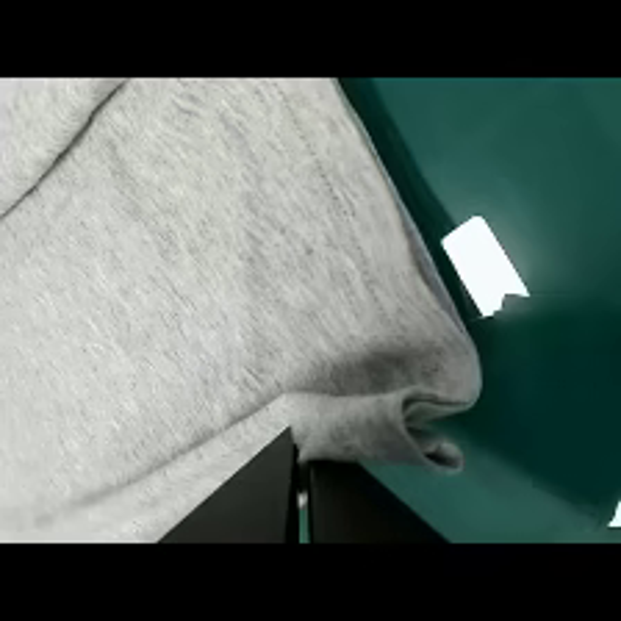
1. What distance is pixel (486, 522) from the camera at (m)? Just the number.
0.163
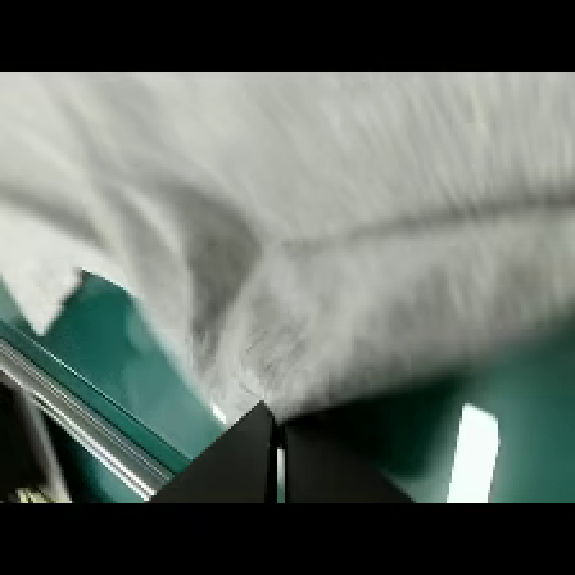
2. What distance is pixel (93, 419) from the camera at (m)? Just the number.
0.461
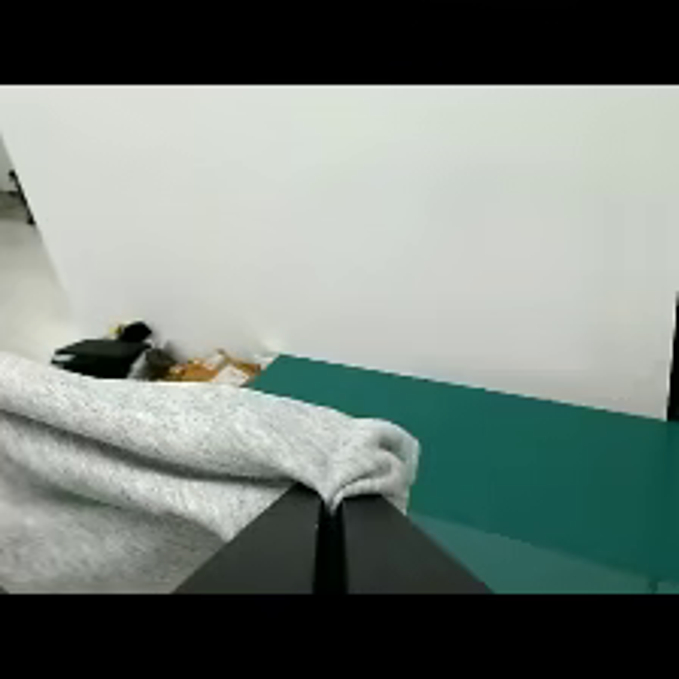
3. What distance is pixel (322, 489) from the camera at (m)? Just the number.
0.146
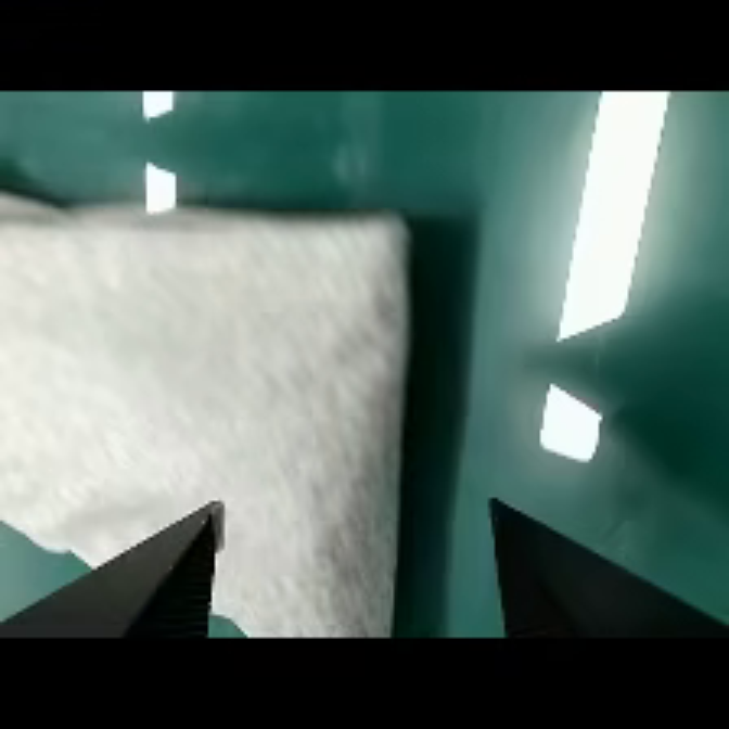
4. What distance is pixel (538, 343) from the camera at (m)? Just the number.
0.173
